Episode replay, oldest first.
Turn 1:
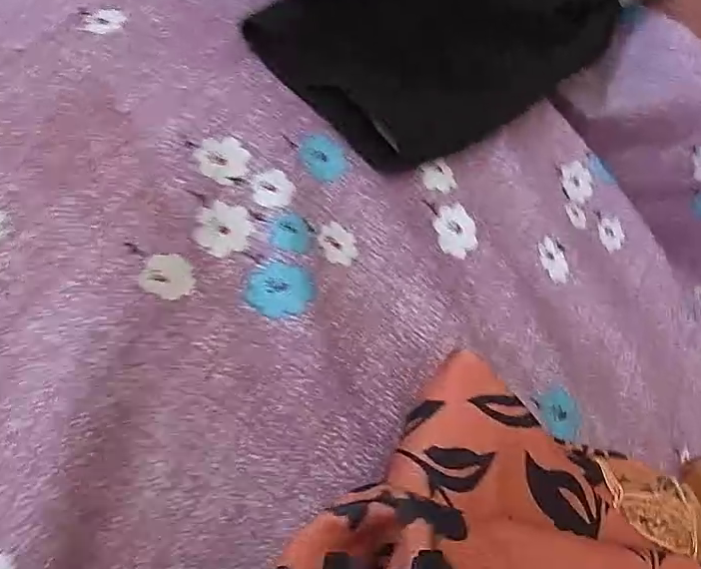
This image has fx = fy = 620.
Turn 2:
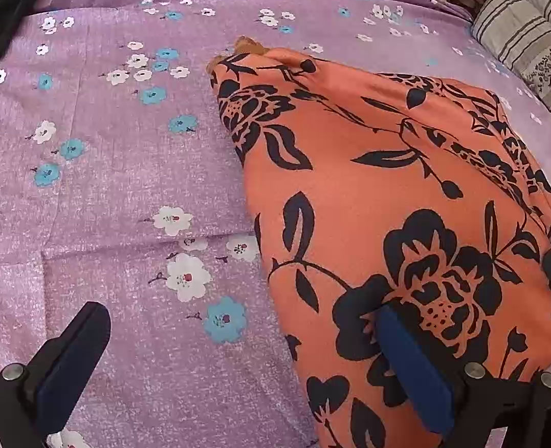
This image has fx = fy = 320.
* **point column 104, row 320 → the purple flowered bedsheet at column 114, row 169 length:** 12 centimeters
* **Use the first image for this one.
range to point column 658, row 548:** 20 centimeters
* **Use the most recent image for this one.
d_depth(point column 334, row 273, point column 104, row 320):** 2 centimeters
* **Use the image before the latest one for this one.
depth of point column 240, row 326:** 20 centimeters
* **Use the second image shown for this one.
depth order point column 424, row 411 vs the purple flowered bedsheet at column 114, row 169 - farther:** The purple flowered bedsheet at column 114, row 169
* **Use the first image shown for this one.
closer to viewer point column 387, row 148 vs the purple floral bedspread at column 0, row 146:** The purple floral bedspread at column 0, row 146
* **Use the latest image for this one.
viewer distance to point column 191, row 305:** 15 centimeters
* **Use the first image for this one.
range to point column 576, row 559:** 16 centimeters
